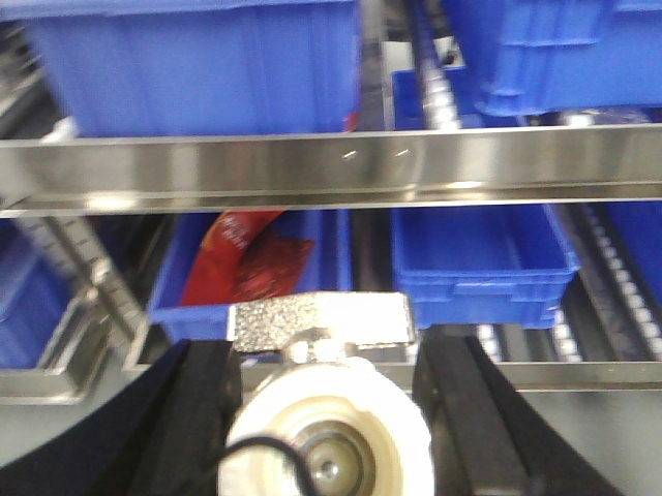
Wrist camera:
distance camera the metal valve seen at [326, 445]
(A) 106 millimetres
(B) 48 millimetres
A
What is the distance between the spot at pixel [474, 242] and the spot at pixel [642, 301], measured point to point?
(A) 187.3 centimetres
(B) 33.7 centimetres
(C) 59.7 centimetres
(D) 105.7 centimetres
B
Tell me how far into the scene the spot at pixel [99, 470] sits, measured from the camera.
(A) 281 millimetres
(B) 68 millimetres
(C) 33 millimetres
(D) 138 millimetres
B
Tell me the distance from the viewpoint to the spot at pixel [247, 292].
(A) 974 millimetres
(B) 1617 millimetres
A
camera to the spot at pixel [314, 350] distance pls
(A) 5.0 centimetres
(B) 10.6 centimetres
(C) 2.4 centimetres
B
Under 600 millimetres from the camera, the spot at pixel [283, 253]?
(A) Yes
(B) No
B
